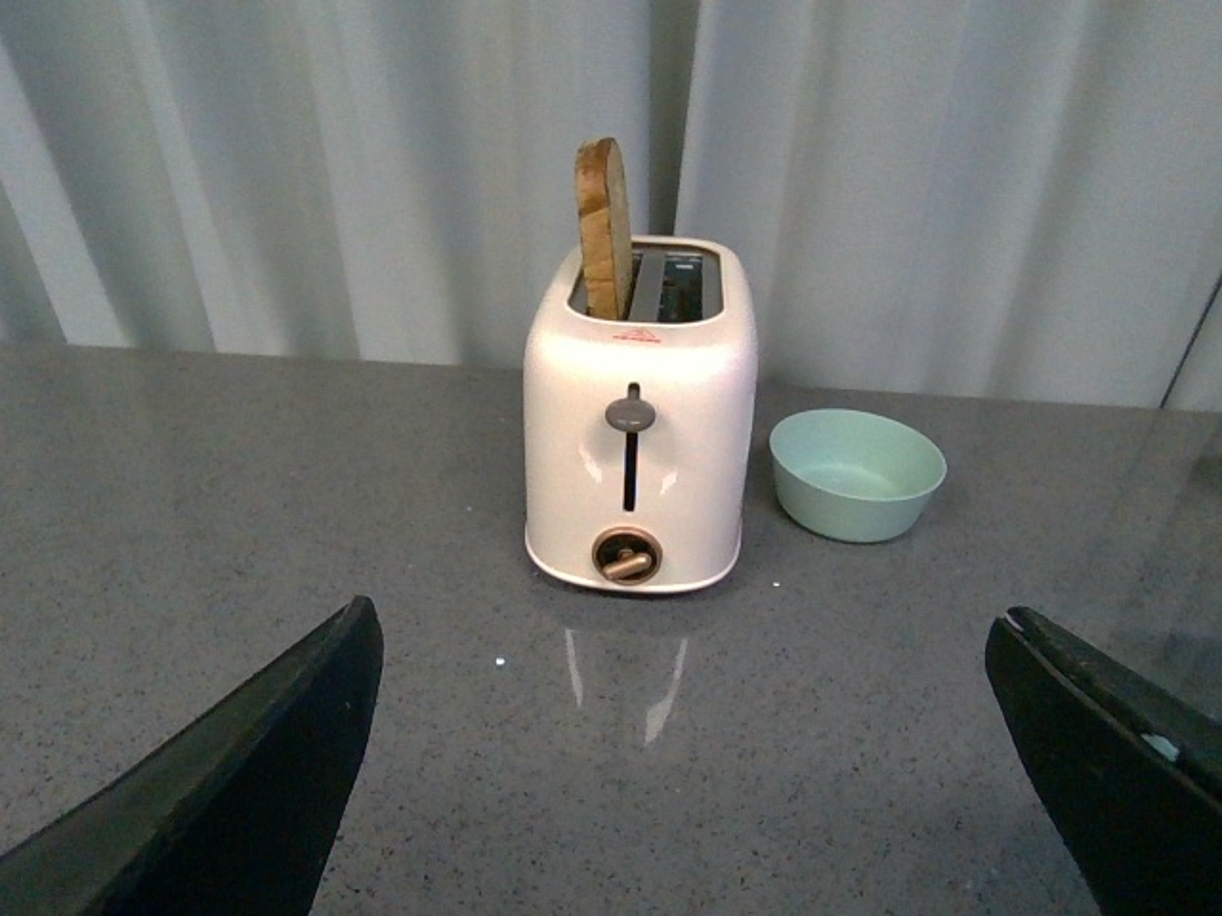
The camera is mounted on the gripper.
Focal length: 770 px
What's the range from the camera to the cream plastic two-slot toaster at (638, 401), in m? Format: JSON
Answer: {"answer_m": 0.366}
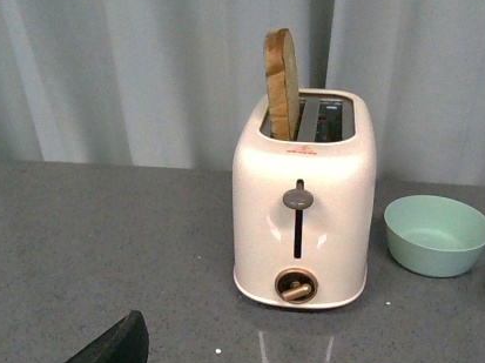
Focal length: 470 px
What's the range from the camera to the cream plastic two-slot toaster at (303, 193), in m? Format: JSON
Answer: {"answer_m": 0.369}
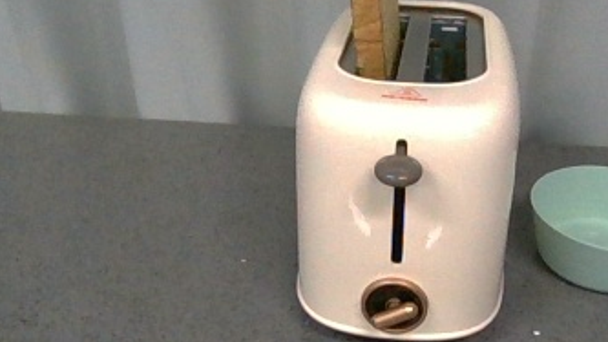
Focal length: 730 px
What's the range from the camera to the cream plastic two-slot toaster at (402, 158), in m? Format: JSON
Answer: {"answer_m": 0.368}
